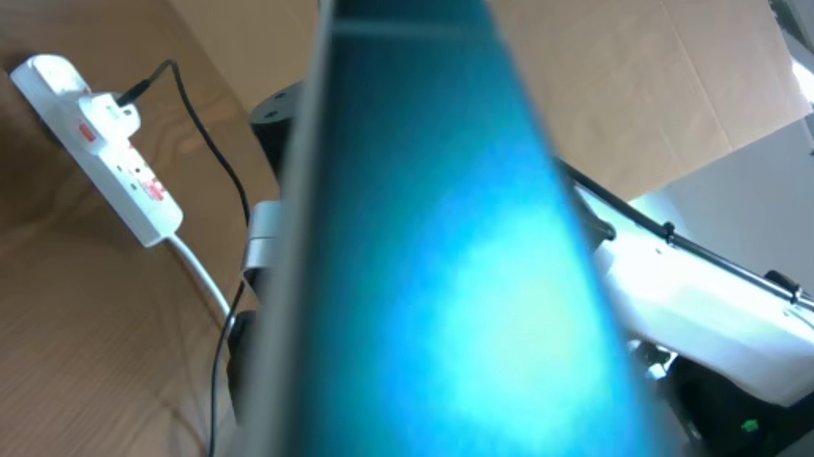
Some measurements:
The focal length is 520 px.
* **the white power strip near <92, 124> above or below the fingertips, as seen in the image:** above
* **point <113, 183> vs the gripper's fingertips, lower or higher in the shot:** higher
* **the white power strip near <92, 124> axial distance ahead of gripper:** 14 inches
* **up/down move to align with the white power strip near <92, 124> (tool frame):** 3 inches down
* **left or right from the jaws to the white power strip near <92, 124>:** left
